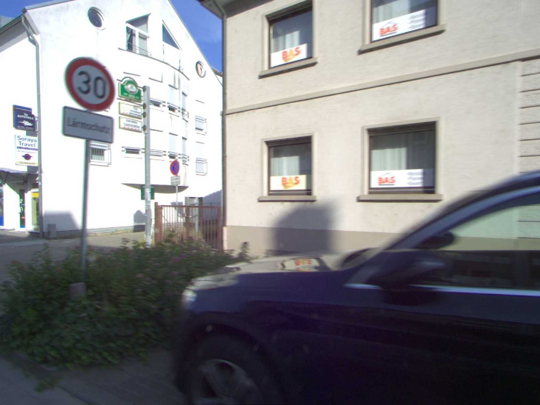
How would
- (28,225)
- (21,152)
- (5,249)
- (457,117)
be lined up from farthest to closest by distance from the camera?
(28,225) → (21,152) → (5,249) → (457,117)

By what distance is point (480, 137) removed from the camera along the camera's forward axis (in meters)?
6.34

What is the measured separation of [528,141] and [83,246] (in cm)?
1281

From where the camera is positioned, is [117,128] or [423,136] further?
[423,136]

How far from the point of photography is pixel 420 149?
7.31 metres

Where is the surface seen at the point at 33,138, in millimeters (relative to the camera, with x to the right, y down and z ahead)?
(-10217, -2663, 14014)

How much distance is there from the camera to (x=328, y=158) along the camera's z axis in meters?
7.86

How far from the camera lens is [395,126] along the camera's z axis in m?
7.18

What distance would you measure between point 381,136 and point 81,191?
14.0 metres

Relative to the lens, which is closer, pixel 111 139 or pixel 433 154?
pixel 111 139

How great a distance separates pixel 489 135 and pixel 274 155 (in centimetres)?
487

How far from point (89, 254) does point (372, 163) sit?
8.41 meters

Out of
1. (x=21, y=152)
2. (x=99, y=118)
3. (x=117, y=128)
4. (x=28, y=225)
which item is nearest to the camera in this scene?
(x=99, y=118)

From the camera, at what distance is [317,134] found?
26.3ft

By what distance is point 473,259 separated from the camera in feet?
8.17

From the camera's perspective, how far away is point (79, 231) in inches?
609

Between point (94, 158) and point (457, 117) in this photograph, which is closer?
point (457, 117)

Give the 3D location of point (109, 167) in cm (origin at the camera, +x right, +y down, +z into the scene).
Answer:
(-825, -175, 1681)

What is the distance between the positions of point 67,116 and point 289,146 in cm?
601

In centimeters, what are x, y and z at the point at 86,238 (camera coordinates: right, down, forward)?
(-815, 152, 1441)

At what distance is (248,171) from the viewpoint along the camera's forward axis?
358 inches

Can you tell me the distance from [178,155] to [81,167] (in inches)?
230

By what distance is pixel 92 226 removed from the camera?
16.0m
